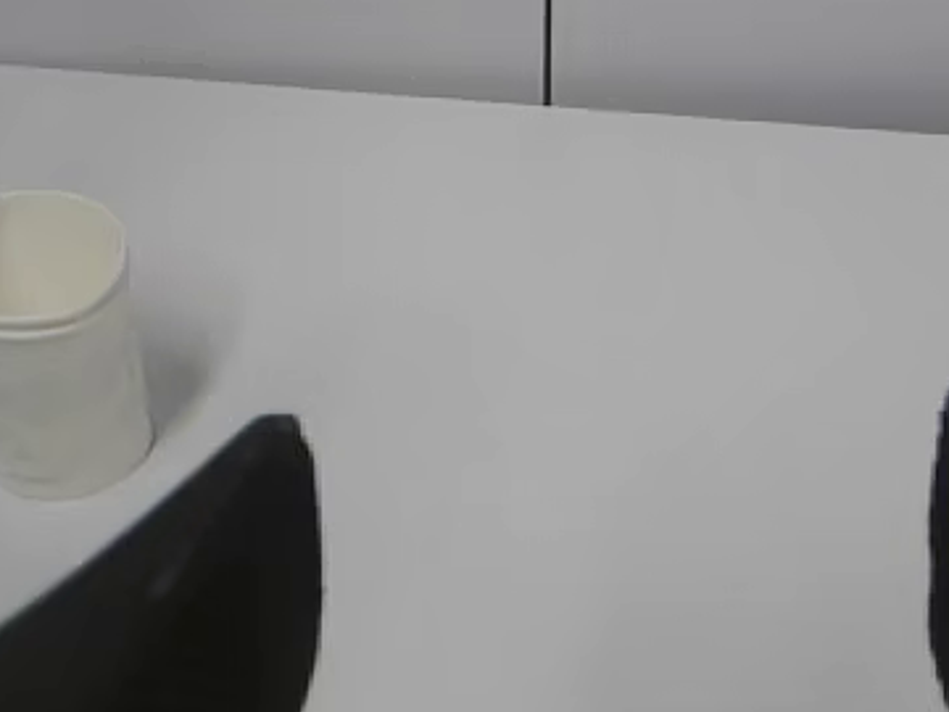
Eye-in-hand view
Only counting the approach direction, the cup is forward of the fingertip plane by 27 cm.
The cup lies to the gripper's left.
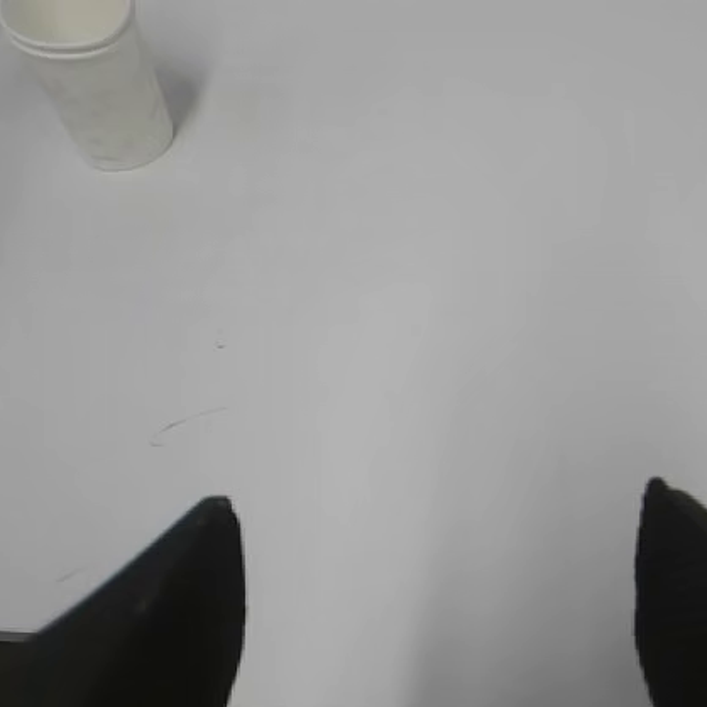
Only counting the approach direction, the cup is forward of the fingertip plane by 34 cm.
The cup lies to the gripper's left.
